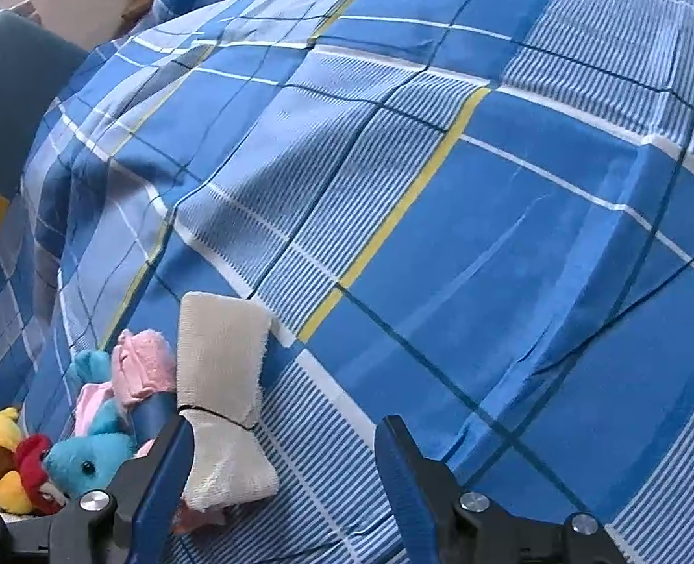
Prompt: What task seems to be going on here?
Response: Picking up the cream fabric bundle

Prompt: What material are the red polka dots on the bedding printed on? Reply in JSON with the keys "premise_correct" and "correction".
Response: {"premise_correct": false, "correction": "The bedding has no red polka dots; it has a plaid pattern of stripes and lines."}

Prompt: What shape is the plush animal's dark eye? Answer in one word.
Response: Round

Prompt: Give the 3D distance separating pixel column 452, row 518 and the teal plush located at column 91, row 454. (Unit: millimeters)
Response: 217mm

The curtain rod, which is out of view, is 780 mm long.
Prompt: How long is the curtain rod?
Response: 780 mm

